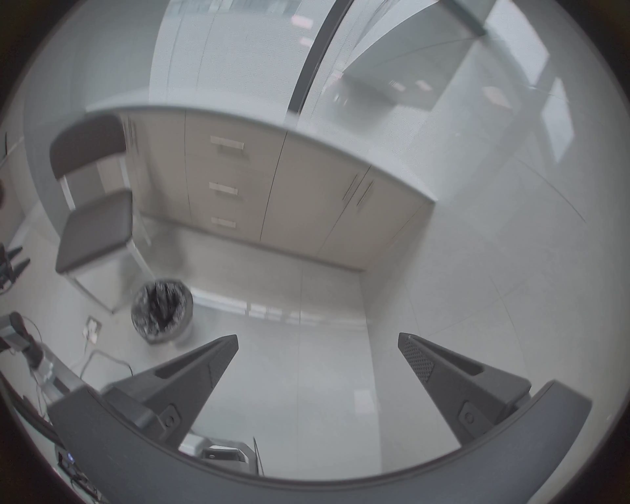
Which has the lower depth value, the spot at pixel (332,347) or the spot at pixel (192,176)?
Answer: spot at pixel (192,176)
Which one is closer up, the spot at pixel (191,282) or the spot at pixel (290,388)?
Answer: spot at pixel (290,388)
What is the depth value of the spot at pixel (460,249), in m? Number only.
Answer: 0.591
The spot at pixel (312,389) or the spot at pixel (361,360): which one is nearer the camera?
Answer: spot at pixel (312,389)
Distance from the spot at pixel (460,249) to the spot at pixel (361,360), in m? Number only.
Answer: 0.813
